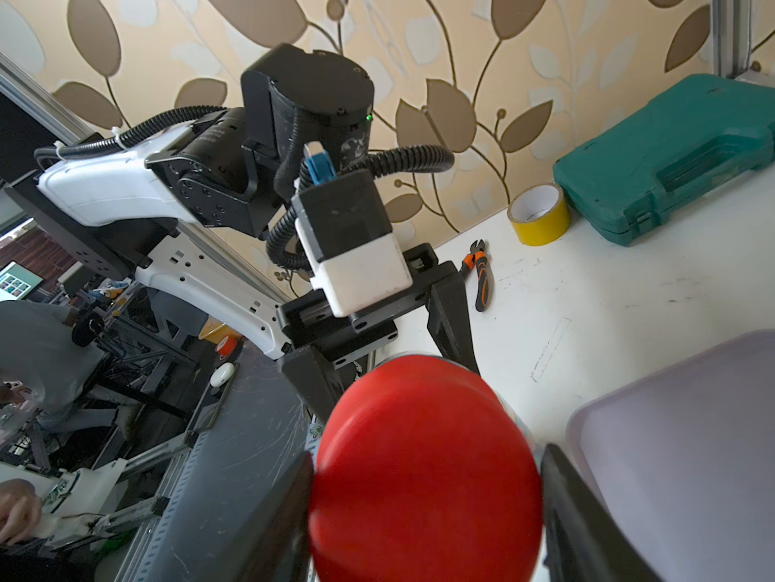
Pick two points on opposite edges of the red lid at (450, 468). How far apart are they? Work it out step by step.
True span ≈ 5.5 cm
Opposite edges: (317, 468), (536, 468)
Span in the image = 536 − 317 = 219 px
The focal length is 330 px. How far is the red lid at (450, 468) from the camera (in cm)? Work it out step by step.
Distance from the camera = focal length × true span / span in the image = 330 × 5.5 / 219 = 8.3 cm
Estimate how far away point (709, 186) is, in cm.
39.3
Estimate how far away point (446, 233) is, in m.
0.746
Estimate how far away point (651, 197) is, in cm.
40.2
